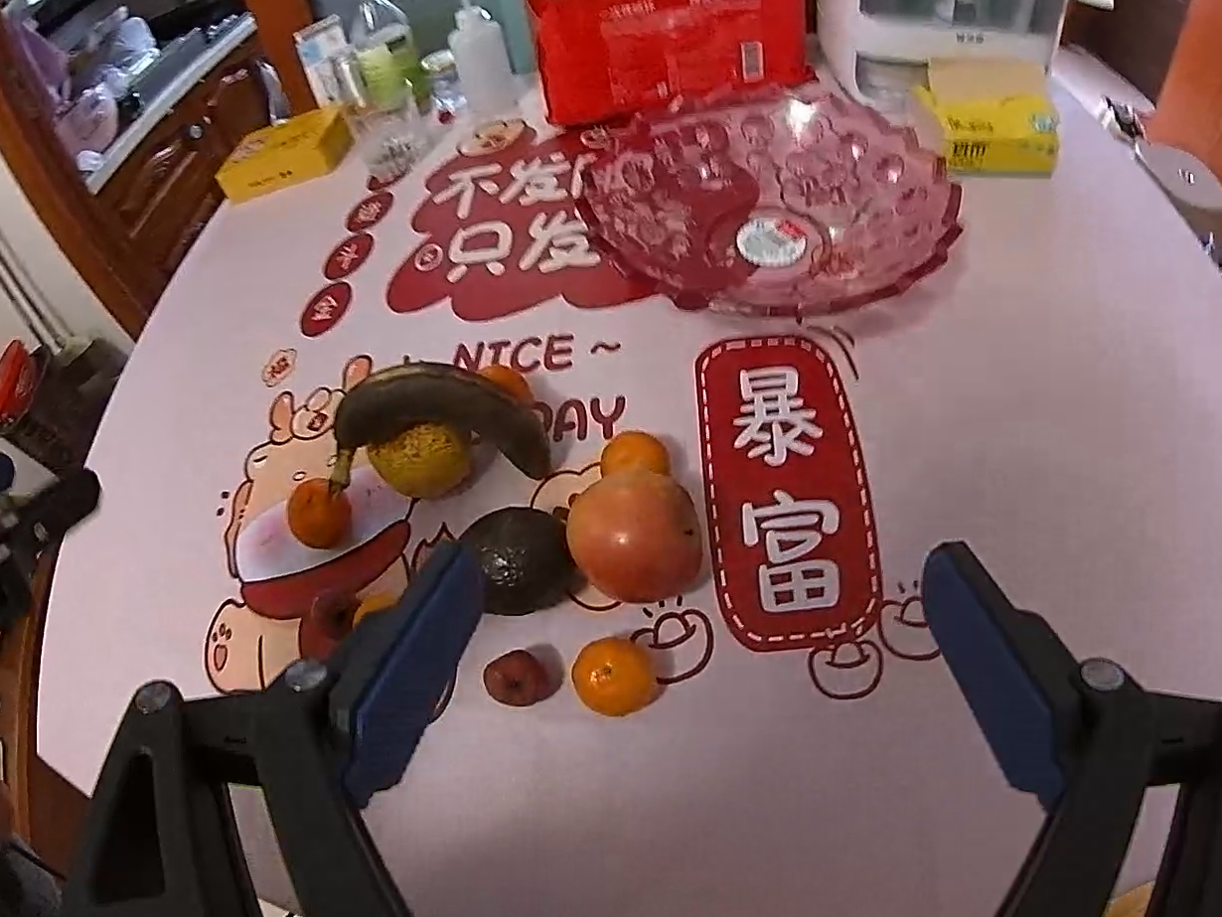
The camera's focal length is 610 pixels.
Input: How far into the scene is the red-orange apple, counting from the camera, in cm?
Output: 26.9 cm
Input: What is the direct line distance between the dark banana seen at x=447, y=405 and the red-orange apple seen at x=634, y=534, in cm?
Output: 12.2 cm
Input: Estimate the distance that separates the red bottle pack seen at x=673, y=14 and the small red fruit seen at x=520, y=676. (Unit: cm)
Output: 55.1 cm
Input: Now find how far the yellow citrus seen at x=423, y=458 is from the dark avocado seen at x=513, y=558. (Unit: cm)
Output: 8.2 cm
Input: closest to cam between the dark banana and the small red fruit?
Output: The small red fruit
Input: Is the red-orange apple's width under 10 cm? Return a boolean.
Output: True
Input: How far away does the red bottle pack sit from the point where this was shot, in cm?
Output: 50.3 cm
